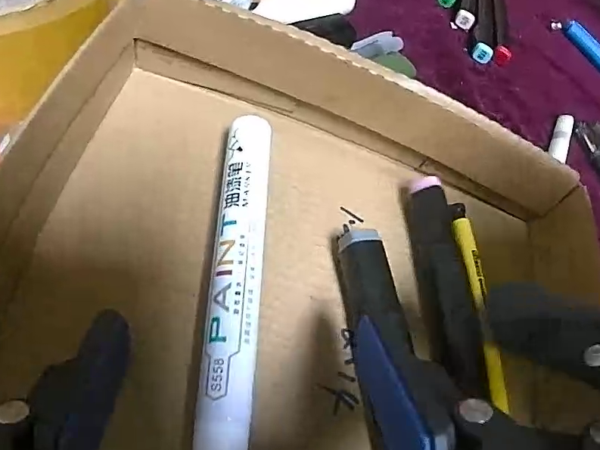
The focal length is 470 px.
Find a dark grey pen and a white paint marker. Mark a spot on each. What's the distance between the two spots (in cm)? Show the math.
Dark grey pen: at (371, 285), depth ~ 14.1 cm
White paint marker: at (228, 316), depth ~ 12.6 cm
Gap in the image plane ~ 4.5 cm
Depth gap = 14.1 - 12.6 = 1.5 cm
Distance = sqrt(gap in the image plane**2 + depth gap**2) = sqrt(4.5**2 + 1.5**2) = 4.7 cm
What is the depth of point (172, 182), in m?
0.155
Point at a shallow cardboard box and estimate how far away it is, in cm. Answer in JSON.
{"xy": [307, 42], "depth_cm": 15.3}
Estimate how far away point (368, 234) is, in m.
0.152
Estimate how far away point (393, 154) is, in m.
0.179
